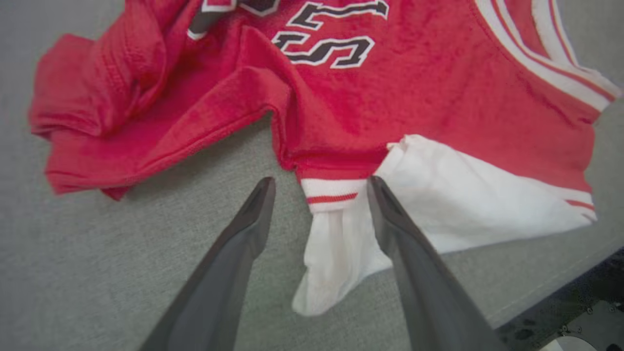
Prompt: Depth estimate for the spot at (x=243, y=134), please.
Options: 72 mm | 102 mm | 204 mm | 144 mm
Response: 144 mm

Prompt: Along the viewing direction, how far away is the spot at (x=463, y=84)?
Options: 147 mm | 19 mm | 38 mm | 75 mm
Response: 147 mm

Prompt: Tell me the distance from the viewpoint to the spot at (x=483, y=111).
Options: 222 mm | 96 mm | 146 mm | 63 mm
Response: 146 mm

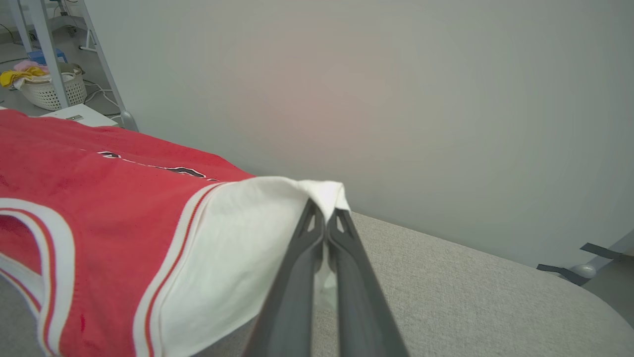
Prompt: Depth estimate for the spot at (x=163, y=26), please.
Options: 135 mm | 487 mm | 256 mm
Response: 487 mm

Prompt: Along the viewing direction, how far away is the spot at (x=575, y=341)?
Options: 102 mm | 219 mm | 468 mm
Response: 219 mm

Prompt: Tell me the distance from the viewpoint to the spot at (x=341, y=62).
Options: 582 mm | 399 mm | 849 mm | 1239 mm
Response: 399 mm

